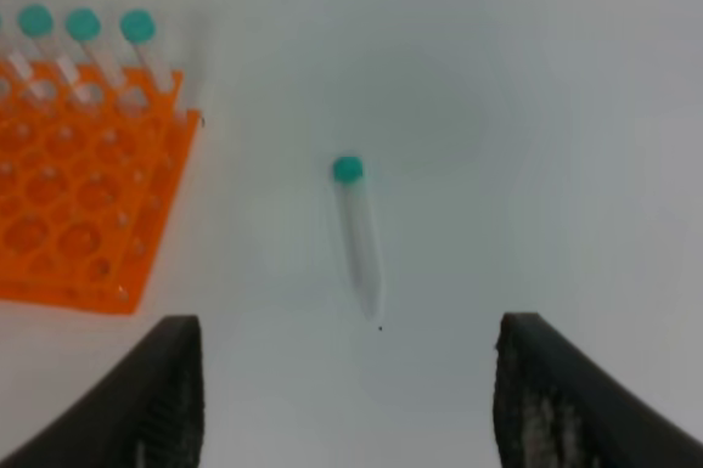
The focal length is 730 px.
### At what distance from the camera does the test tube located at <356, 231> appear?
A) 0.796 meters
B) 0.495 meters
B

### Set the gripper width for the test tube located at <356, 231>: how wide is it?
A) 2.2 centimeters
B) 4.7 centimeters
A

